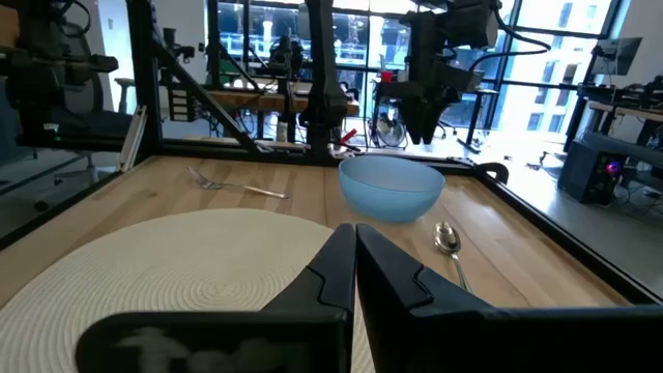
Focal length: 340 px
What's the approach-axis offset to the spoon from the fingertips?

31.9 cm

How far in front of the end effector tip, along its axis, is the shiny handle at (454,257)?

28.7 cm

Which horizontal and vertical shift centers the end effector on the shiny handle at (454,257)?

15.3 cm right, then 19.0 cm down

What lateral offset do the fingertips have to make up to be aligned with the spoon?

15.1 cm right

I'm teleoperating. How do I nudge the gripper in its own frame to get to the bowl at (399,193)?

8.8 cm right, then 12.4 cm down, then 35.0 cm forward

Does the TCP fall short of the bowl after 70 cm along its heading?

No

